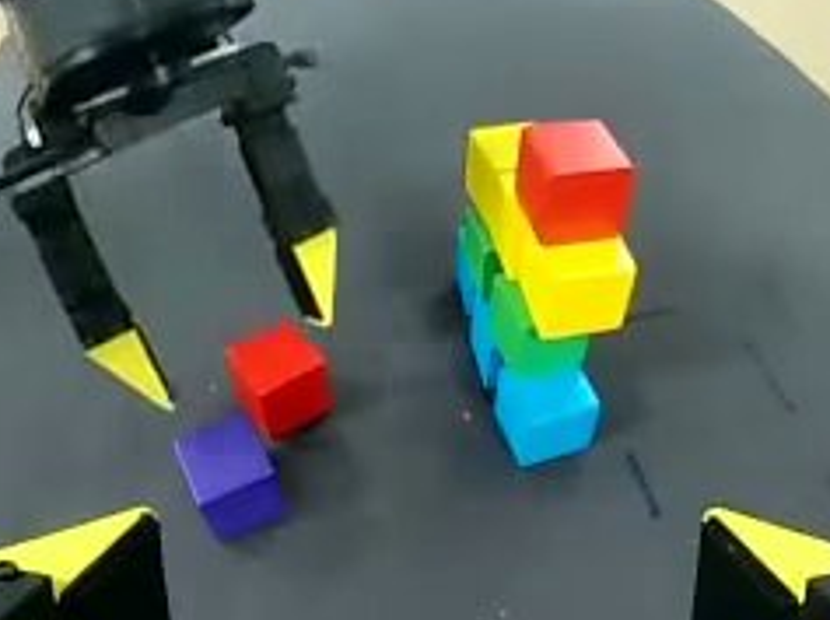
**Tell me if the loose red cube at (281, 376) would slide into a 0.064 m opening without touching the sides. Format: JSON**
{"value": true}

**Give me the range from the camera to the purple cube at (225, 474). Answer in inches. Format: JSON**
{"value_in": 9.4}

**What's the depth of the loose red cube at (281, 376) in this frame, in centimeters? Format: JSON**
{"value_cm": 27.3}

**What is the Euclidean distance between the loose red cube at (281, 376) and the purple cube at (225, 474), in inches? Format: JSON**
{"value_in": 1.8}

